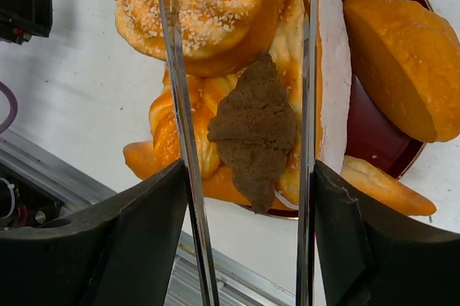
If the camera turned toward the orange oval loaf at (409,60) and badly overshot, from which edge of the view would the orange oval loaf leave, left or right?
left
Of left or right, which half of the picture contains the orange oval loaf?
right
